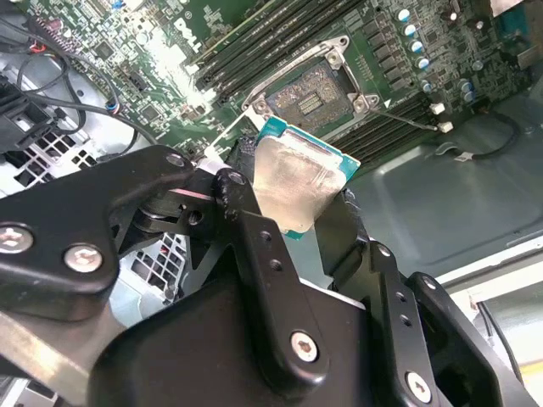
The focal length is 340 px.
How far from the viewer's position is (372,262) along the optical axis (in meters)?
0.109

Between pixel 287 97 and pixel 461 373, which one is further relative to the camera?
pixel 287 97

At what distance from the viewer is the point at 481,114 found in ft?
0.947

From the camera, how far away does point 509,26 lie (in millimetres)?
248

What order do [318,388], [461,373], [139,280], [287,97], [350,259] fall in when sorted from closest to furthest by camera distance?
[318,388]
[461,373]
[350,259]
[287,97]
[139,280]

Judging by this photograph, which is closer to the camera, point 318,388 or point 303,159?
point 318,388

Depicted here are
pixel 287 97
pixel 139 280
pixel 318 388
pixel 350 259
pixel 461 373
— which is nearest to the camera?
pixel 318 388

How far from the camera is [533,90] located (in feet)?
0.768

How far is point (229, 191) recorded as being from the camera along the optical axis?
10.4cm

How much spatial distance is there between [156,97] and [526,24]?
0.289 metres

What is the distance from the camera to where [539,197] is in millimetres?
209

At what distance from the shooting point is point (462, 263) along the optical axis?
0.656ft

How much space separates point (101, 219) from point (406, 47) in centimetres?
27.0

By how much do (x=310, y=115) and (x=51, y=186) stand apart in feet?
0.814

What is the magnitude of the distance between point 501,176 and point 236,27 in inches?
8.83

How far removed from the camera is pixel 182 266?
37.1cm

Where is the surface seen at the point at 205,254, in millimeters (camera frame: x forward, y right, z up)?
(102, -19, -16)

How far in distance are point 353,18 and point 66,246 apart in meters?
0.260

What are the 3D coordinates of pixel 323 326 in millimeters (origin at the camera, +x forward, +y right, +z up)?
(78, 13, -29)

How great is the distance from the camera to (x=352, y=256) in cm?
12.4

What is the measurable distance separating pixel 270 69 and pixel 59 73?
179mm

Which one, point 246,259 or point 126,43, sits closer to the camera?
point 246,259

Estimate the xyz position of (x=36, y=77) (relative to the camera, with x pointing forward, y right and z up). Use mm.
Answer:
(282, -198, 106)
